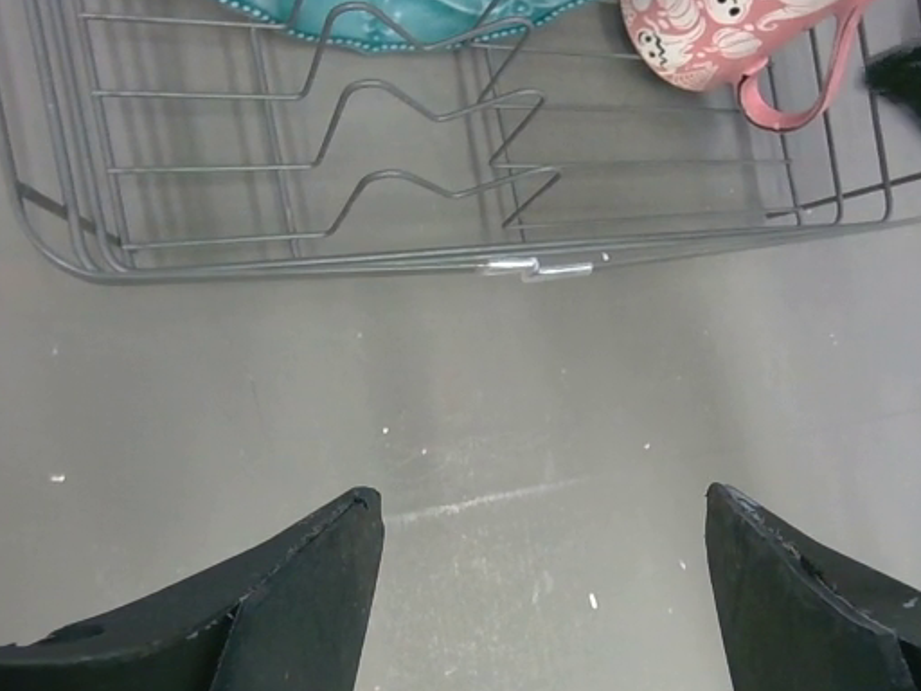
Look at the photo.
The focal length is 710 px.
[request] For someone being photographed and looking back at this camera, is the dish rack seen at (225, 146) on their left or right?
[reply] right
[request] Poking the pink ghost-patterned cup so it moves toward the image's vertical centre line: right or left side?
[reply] right
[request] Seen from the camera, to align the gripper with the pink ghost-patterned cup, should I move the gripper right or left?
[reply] right
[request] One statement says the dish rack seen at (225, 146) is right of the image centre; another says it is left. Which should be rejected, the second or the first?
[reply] the first
